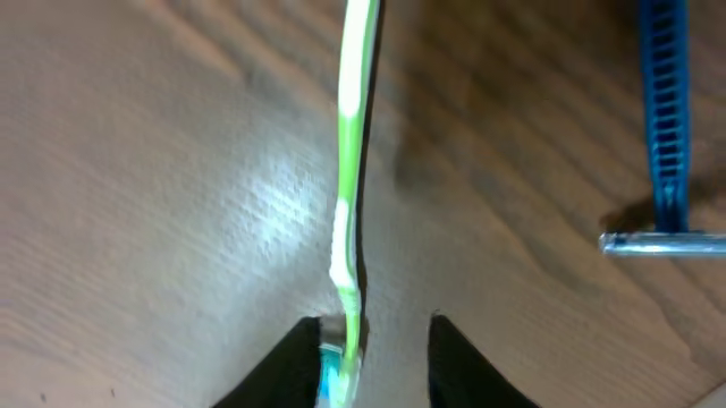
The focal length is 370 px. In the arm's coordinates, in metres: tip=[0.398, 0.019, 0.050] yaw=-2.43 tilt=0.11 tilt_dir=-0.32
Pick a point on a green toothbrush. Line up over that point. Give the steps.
Green toothbrush: pixel (354, 135)
Going straight down, the gripper lands at: (372, 234)
Error right in the picture ≈ -0.008 m
Error up in the picture ≈ 0.041 m
Picture right, in the arm's axes = (cos(yaw), sin(yaw)) = (cos(-2.43), sin(-2.43)) = (-0.757, -0.653)
Picture up, in the arm's axes = (-sin(yaw), cos(yaw)) = (0.653, -0.757)
Move = error right · picture right + error up · picture up = -0.008 · (-0.757, -0.653) + 0.041 · (0.653, -0.757) = (0.033, -0.026) m
New position = tip + move = (0.398, 0.019) + (0.033, -0.026) = (0.431, -0.007) m
Distance to move = √(0.033² + (-0.026)²) = 0.042 m
Already lined up (within 0.02 m)? 0.042 ≥ 0.02, so no
